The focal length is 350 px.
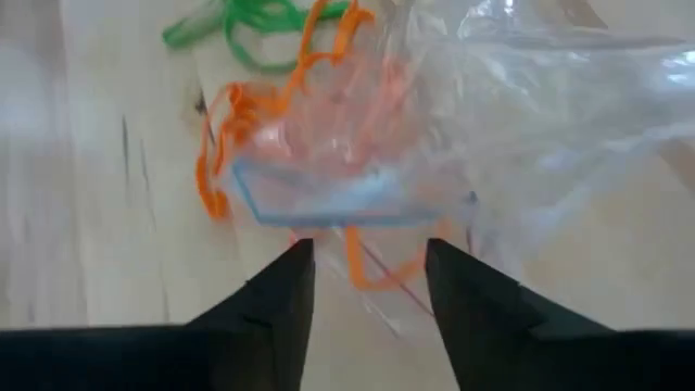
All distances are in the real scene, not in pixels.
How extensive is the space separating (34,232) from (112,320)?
0.252 feet

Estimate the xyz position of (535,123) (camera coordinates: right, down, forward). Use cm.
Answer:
(10.0, -3.7, 18.4)

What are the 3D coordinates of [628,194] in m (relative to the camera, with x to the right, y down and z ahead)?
(0.136, 0.001, 0.168)

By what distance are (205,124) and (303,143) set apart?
0.206ft

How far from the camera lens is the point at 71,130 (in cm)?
22.1

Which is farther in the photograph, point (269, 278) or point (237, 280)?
point (237, 280)

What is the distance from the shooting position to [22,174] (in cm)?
21.6

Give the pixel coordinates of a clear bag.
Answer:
[510,120]

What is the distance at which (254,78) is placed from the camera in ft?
0.700

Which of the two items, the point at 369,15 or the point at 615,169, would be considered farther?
the point at 369,15

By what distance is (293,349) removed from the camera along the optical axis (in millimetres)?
71

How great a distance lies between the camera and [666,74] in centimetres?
18.3

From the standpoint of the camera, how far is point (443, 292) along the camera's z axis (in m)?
0.093

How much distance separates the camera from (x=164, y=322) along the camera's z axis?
6.99 inches

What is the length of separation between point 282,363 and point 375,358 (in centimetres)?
11.1

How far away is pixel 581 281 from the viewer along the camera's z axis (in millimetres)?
159

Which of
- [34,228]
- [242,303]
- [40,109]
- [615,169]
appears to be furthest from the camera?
[40,109]
